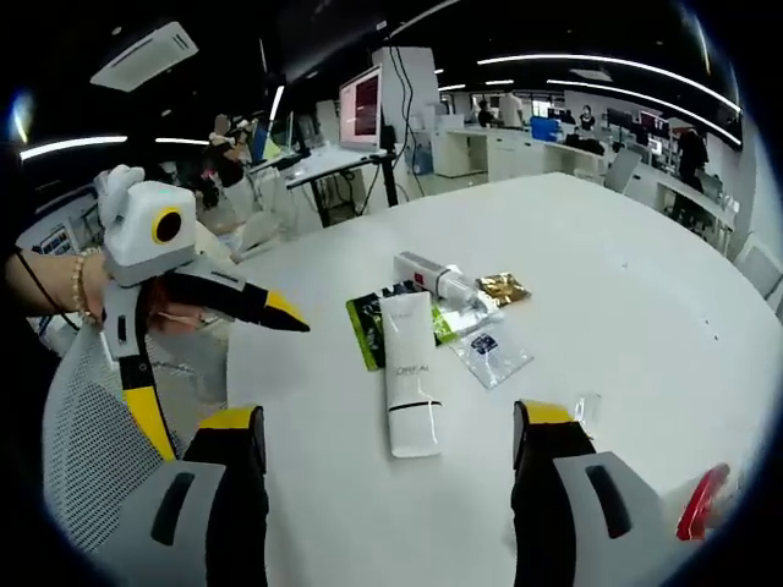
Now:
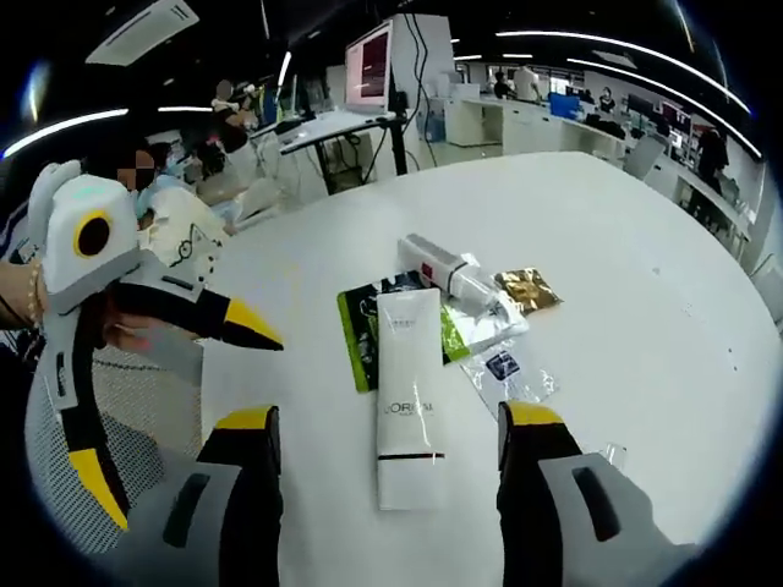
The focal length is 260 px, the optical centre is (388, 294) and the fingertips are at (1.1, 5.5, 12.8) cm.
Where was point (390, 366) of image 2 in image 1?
[394, 347]
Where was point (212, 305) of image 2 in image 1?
[253, 294]
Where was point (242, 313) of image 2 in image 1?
[279, 301]
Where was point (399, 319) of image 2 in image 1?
[398, 313]
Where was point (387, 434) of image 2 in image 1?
[394, 393]
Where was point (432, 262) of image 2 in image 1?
[422, 271]
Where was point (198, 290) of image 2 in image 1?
[243, 282]
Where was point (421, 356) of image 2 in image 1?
[418, 339]
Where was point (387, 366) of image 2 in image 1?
[391, 347]
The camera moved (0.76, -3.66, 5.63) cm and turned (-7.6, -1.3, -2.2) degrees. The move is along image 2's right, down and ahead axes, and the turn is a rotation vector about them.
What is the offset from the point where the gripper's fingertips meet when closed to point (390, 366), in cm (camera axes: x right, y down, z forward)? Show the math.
Match in image 1: (394, 347)
Lens distortion: small
Corrected for the turn = (394, 347) rotated by (7.6, 1.3, 2.2) degrees = (398, 312)
Shift in y = 312 - 366 = -54 px
Pixels from centre = 312 - 294 = 18 px
Depth = (focal length × move down - pixels from centre × move ahead) / shift = (260 × (-3.66) - 18 × 5.63) / (-54) = (-951.6 - 101.34) / (-54) = -1052.94 / (-54) = 19.5 cm
Right of the camera = (x - centre x) × depth / focal length = (390 - 388) × 19.5 / 260 = 0.1 cm
Down from the camera = (y - centre y) × depth / focal length = (366 - 294) × 19.5 / 260 = 5.4 cm
Offset = (right, down, depth) - fingertips = (0.1, 5.4, 19.5) - (1.1, 5.5, 12.8) = (-1.0, -0.1, 6.7) cm
Between the fingers? no
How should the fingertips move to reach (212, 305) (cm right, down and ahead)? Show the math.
Match in image 1: (253, 294)
Lens distortion: significant, but it mostly cancels in the depth
Corrected for the turn = (253, 294) rotated by (7.6, 1.3, 2.2) degrees = (260, 254)
Shift in y = 254 - 305 = -51 px
Pixels from centre = 254 - 294 = -40 px
Depth = (focal length × move down - pixels from centre × move ahead) / shift = (260 × (-3.66) - (-40) × 5.63) / (-51) = (-951.6 - (-225.2)) / (-51) = -726.4 / (-51) = 14.2 cm
Right of the camera ≈ -11.5 cm
Down from the camera ≈ 0.7 cm
Offset = (right, down, depth) - fingertips = (-11.5, 0.7, 14.2) - (1.1, 5.5, 12.8) = (-12.6, -4.8, 1.4) cm
Between the fingers? no
